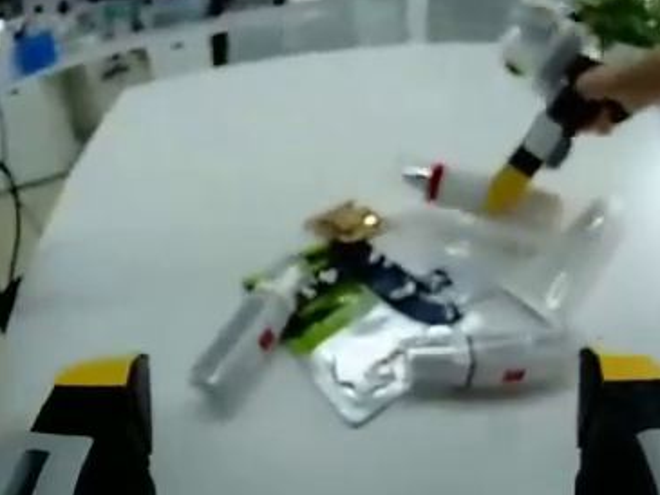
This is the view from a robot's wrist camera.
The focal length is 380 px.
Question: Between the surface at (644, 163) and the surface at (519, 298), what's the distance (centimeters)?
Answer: Looks like 40.1 cm.

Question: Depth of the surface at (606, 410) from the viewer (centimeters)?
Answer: 7.0 cm or so.

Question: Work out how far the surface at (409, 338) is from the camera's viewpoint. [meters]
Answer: It's 0.260 m away.

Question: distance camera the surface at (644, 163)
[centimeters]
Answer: That's 43.6 cm.

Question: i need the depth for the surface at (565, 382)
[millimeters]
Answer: It's roughly 216 mm from the lens.

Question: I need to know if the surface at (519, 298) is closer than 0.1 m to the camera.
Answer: no

